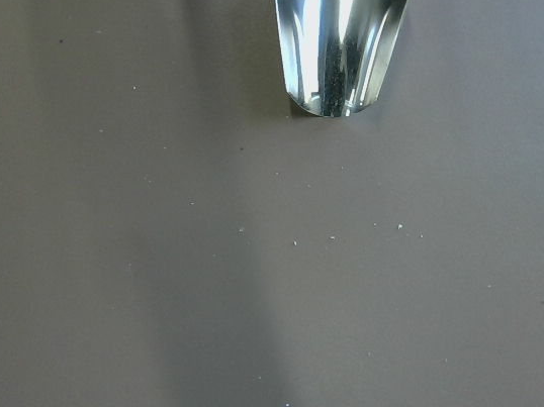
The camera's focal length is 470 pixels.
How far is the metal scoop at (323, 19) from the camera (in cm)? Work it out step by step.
True span ≈ 8.7 cm
Opposite edges: (278, 19), (401, 19)
Span in the image = 401 - 278 = 123 px
Distance from the camera = focal length * true span / span in the image = 470 * 8.7 / 123 = 33.2 cm
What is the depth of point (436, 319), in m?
0.351
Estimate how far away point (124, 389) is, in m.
0.357
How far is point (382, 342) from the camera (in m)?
0.352
